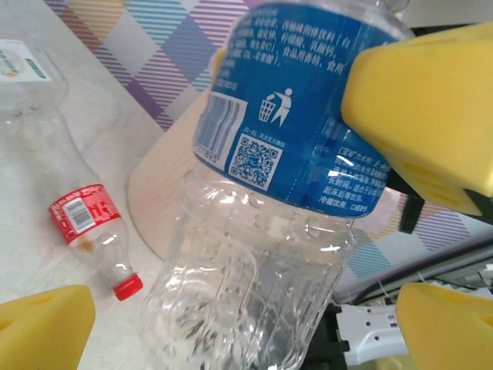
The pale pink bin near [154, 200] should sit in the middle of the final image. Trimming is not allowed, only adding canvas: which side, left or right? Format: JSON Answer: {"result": "left"}
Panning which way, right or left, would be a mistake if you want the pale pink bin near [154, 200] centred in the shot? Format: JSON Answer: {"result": "right"}
